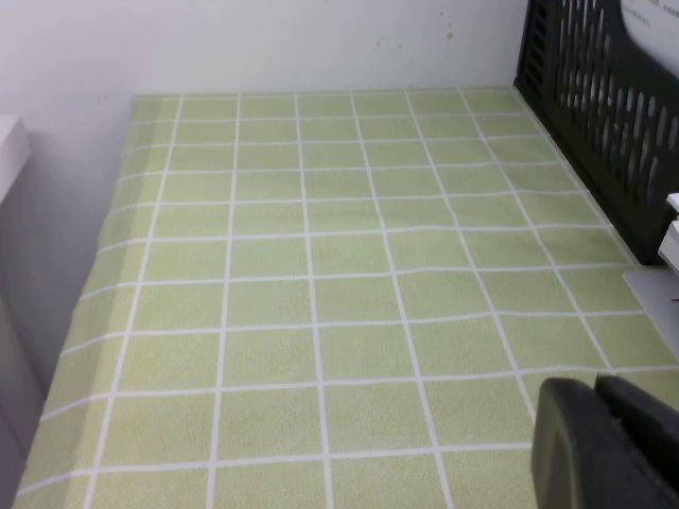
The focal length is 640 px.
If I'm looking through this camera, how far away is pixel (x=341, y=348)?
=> About 13.4 in
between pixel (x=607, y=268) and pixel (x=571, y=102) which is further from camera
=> Pixel (x=571, y=102)
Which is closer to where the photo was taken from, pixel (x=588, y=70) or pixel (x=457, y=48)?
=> Pixel (x=588, y=70)
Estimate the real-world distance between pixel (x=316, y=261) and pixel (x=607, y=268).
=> About 7.0 in
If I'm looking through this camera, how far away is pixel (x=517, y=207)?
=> About 17.8 in
